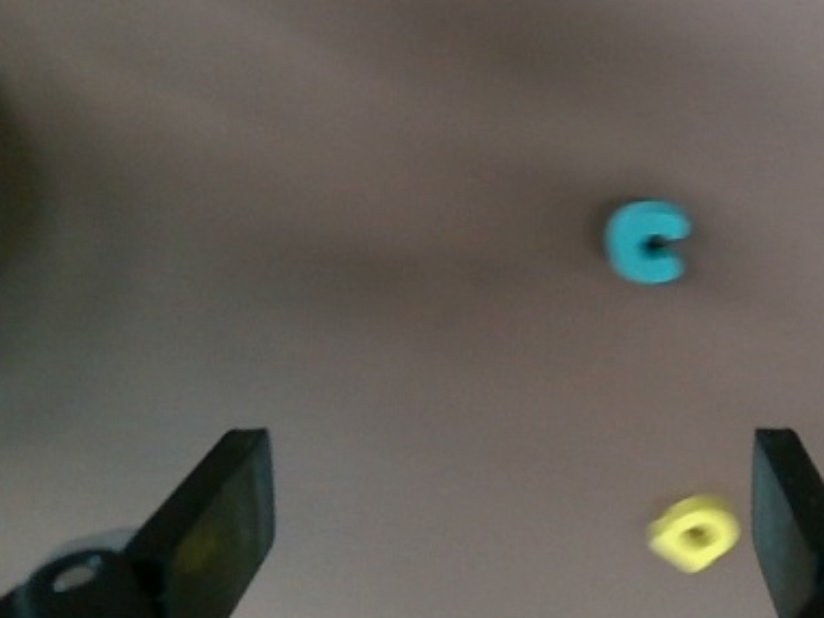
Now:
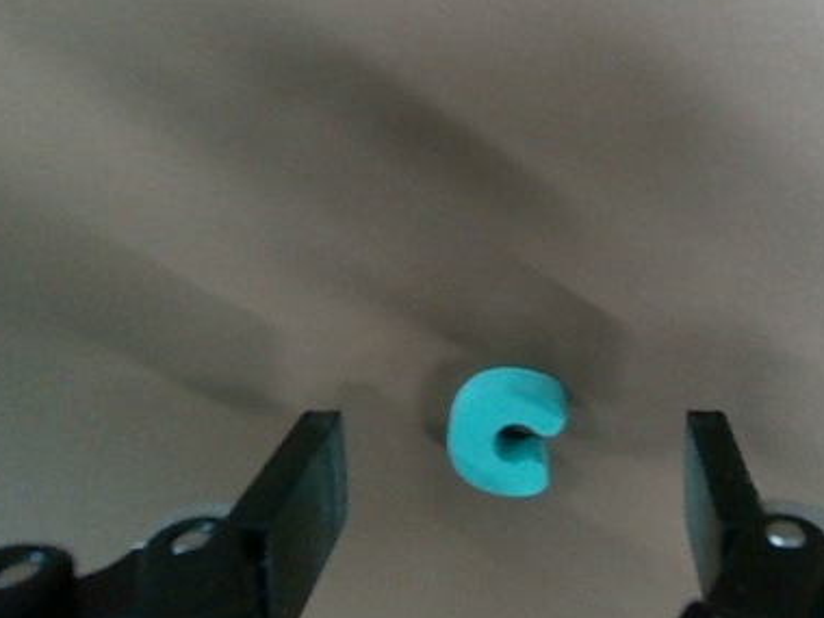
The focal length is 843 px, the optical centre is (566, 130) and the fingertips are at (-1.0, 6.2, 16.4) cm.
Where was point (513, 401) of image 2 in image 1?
[649, 221]
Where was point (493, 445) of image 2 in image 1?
[640, 250]
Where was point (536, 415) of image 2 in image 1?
[668, 228]
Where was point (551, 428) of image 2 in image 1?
[680, 234]
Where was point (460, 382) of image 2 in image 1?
[610, 212]
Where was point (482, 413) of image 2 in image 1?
[628, 231]
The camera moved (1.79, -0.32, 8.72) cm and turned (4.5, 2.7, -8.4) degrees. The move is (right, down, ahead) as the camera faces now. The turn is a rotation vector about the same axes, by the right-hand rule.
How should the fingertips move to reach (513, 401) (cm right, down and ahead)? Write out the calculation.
Match in image 1: (649, 221)
Lens distortion: small
Without the rotation = (649, 221) rotated by (-4.5, -2.7, 8.4) degrees = (591, 296)
Parallax in y = 296 - 401 = -105 px
Pixels from centre = 296 - 130 = 166 px
Depth = (focal length × move down - pixels from centre × move ahead) / parallax = (843 × (-0.32) - 166 × 8.72) / (-105) = (-269.76 - 1447.52) / (-105) = -1717.28 / (-105) = 16.4 cm
Right of the camera = (x - centre x) × depth / focal length = (513 - 566) × 16.4 / 843 = -1.0 cm
Down from the camera = (y - centre y) × depth / focal length = (401 - 130) × 16.4 / 843 = 5.3 cm
From the fingertips = (right, down, depth) - fingertips = (-1.0, 5.3, 16.4) - (-1.0, 6.2, 16.4) = (0.0, -0.9, 0.0) cm
Between the fingers? yes
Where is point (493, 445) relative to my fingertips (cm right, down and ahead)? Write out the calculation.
Match in image 1: (640, 250)
Lens distortion: small
Without the rotation = (640, 250) rotated by (-4.5, -2.7, 8.4) degrees = (578, 325)
Parallax in y = 325 - 445 = -120 px
Pixels from centre = 325 - 130 = 195 px
Depth = (focal length × move down - pixels from centre × move ahead) / parallax = (843 × (-0.32) - 195 × 8.72) / (-120) = (-269.76 - 1700.4) / (-120) = -1970.16 / (-120) = 16.4 cm
Right of the camera = (x - centre x) × depth / focal length = (493 - 566) × 16.4 / 843 = -1.4 cm
Down from the camera = (y - centre y) × depth / focal length = (445 - 130) × 16.4 / 843 = 6.1 cm
From the fingertips = (right, down, depth) - fingertips = (-1.4, 6.1, 16.4) - (-1.0, 6.2, 16.4) = (-0.4, -0.1, 0.0) cm
Between the fingers? yes
